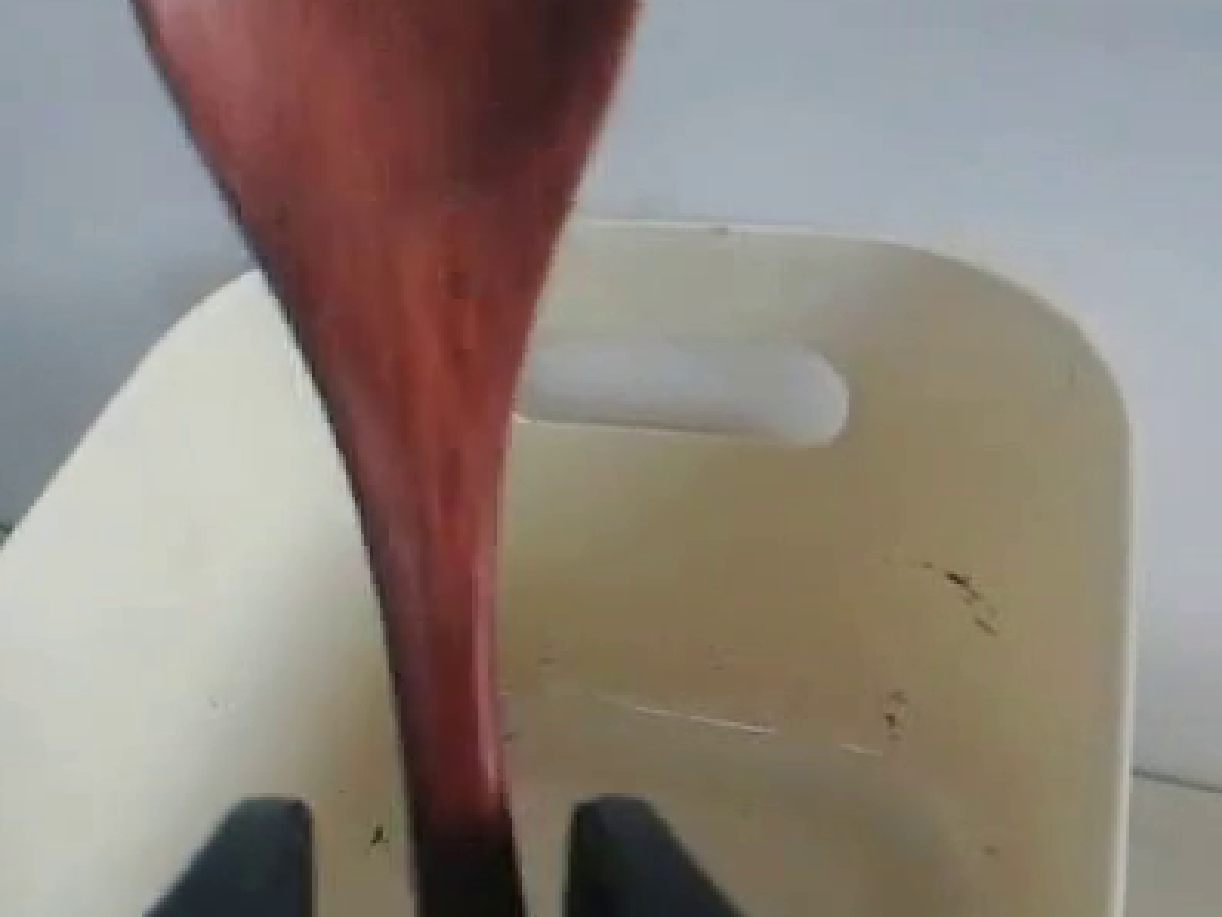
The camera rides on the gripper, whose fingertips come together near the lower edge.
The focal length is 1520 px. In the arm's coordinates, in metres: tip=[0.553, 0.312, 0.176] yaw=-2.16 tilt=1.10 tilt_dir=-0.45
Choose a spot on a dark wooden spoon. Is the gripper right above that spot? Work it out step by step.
Dark wooden spoon: pixel (405, 270)
Where the gripper would land: below the picture
Error right in the picture ≈ 0.008 m
Error up in the picture ≈ 0.022 m
Picture right, in the arm's axes = (cos(yaw), sin(yaw)) = (cos(-2.16), sin(-2.16)) = (-0.556, -0.831)
Picture up, in the arm's axes = (-sin(yaw), cos(yaw)) = (0.831, -0.556)
Move = error right * picture right + error up * picture up = 0.008 * (-0.556, -0.831) + 0.022 * (0.831, -0.556) = (0.014, -0.019) m
Target = tip + move = (0.553, 0.312) + (0.014, -0.019) = (0.567, 0.293) m
Length of the move = sqrt(0.014^2 + (-0.019)^2) = 0.024 m
Lined up (within 0.02 m)? 0.024 >= 0.02, so no
